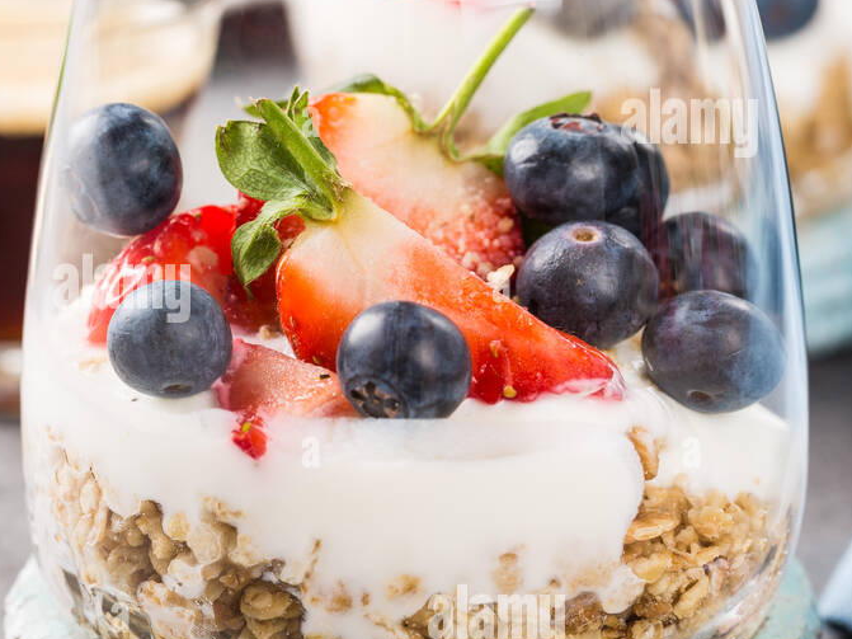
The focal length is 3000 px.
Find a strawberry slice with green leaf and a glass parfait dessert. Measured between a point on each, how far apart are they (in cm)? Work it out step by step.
Strawberry slice with green leaf: pixel (386, 250), depth ≈ 30.4 cm
Glass parfait dessert: pixel (418, 295), depth ≈ 30.3 cm
Difference in the image plane ≈ 0.5 cm
Depth difference = 30.4 − 30.3 = 0.1 cm
Total distance = √(difference in the image plane² + depth difference²) = √(0.5² + 0.1²) = 0.5 cm
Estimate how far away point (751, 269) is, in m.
0.321
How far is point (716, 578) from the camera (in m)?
0.315
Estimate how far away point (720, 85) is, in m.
0.327
